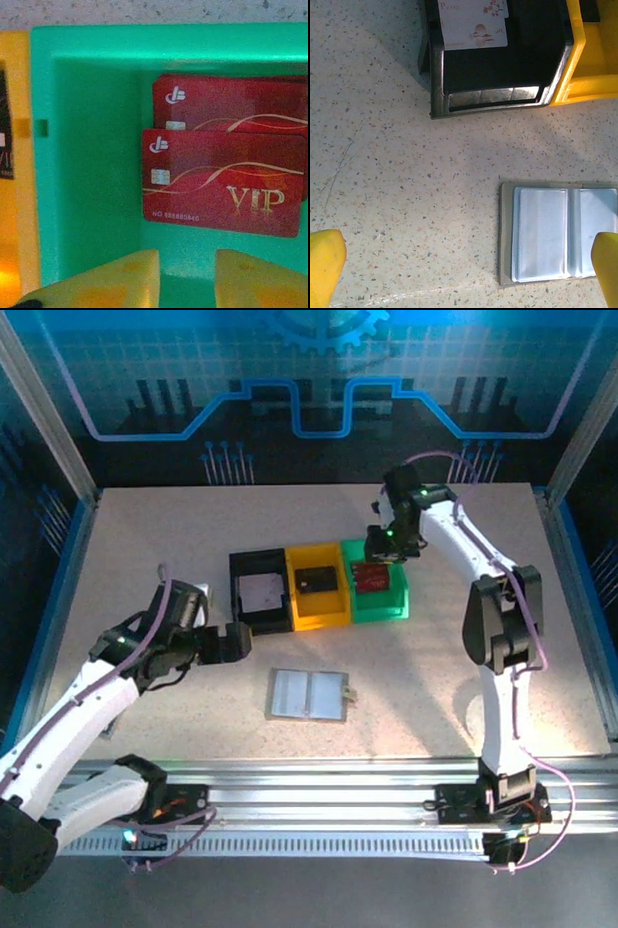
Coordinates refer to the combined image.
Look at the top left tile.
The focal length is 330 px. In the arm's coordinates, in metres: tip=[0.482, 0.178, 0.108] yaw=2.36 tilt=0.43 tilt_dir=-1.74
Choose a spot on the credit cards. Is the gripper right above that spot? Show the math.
Credit cards: pixel (227, 187)
Going straight down, the gripper lands at: (226, 194)
Gap right in the picture ≈ 0.000 m
Gap up in the picture ≈ 0.003 m
Picture right, in the arm's axes = (cos(yaw), sin(yaw)) = (cos(2.36), sin(2.36)) = (-0.710, 0.704)
Picture up, in the arm's axes = (-sin(yaw), cos(yaw)) = (-0.704, -0.710)
Move = gap right × picture right + gap up × picture up = 0.000 × (-0.710, 0.704) + 0.003 × (-0.704, -0.710) = (-0.002, -0.002) m
New position = tip + move = (0.482, 0.178) + (-0.002, -0.002) = (0.480, 0.176) m
Length of the move = √((-0.002)² + (-0.002)²) = 0.003 m
Lined up (within 0.02 m)? 0.003 < 0.02, so yes
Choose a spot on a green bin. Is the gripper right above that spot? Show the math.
Green bin: pixel (206, 38)
Going straight down, the gripper lands at: (226, 194)
Gap right in the picture ≈ 0.004 m
Gap up in the picture ≈ 0.064 m
Picture right, in the arm's axes = (cos(yaw), sin(yaw)) = (cos(2.36), sin(2.36)) = (-0.710, 0.704)
Picture up, in the arm's axes = (-sin(yaw), cos(yaw)) = (-0.704, -0.710)
Move = gap right × picture right + gap up × picture up = 0.004 × (-0.710, 0.704) + 0.064 × (-0.704, -0.710) = (-0.048, -0.043) m
New position = tip + move = (0.482, 0.178) + (-0.048, -0.043) = (0.434, 0.135) m
Length of the move = √((-0.048)² + (-0.043)²) = 0.064 m
Lined up (within 0.02 m)? 0.064 ≥ 0.02, so no
